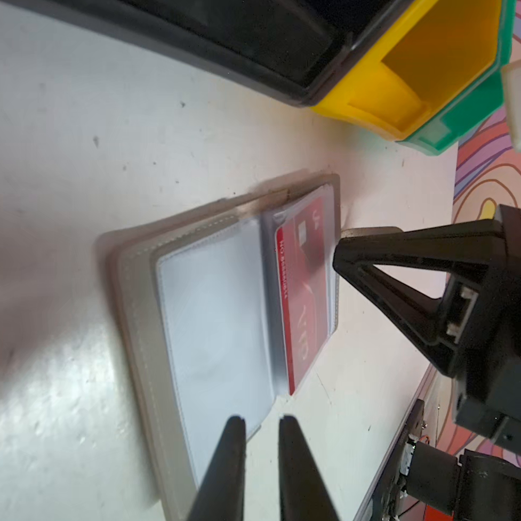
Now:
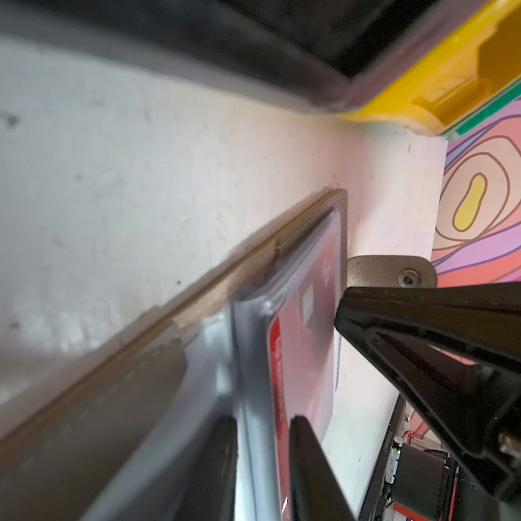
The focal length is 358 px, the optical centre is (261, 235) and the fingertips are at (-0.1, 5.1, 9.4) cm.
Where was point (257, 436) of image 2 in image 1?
[274, 298]
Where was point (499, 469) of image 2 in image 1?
[448, 348]
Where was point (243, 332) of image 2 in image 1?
[264, 228]
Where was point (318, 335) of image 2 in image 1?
[310, 258]
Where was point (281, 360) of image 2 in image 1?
[284, 256]
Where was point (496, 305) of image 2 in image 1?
[438, 235]
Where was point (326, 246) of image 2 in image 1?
[314, 200]
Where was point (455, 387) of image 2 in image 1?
[424, 311]
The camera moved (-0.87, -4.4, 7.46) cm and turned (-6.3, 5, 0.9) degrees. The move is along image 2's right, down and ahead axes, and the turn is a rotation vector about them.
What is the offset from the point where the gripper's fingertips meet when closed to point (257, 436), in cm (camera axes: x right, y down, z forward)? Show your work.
In image 1: (274, 298)
Lens distortion: small
With the camera's turn undone = (274, 298) rotated by (6.3, -5, -0.9) degrees = (243, 258)
Parallax in y = 258 - 436 = -178 px
Pixels from centre = 258 - 235 = 23 px
Depth = (focal length · move down - pixels from centre · move ahead) / parallax = (358 · (-4.4) - 23 · 7.46) / (-178) = (-1575.2 - 171.58) / (-178) = -1746.78 / (-178) = 9.8 cm
Right of the camera ≈ -0.1 cm
Down from the camera ≈ 5.2 cm
Offset = (right, down, depth) - fingertips = (-0.1, 5.2, 9.8) - (-0.1, 5.1, 9.4) = (0.0, 0.1, 0.4) cm
If I closed now, would that point be between the fingertips? yes
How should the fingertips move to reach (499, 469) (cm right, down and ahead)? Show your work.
In image 1: (448, 348)
Lens distortion: small
With the camera's turn undone = (448, 348) rotated by (6.3, -5, -0.9) degrees = (407, 300)
Parallax in y = 300 - 469 = -169 px
Pixels from centre = 300 - 235 = 65 px
Depth = (focal length · move down - pixels from centre · move ahead) / parallax = (358 · (-4.4) - 65 · 7.46) / (-169) = (-1575.2 - 484.9) / (-169) = -2060.1 / (-169) = 12.2 cm
Right of the camera ≈ 8.1 cm
Down from the camera ≈ 7.5 cm
Offset = (right, down, depth) - fingertips = (8.1, 7.5, 12.2) - (-0.1, 5.1, 9.4) = (8.2, 2.4, 2.8) cm
If I closed now, would that point be between the fingertips? no
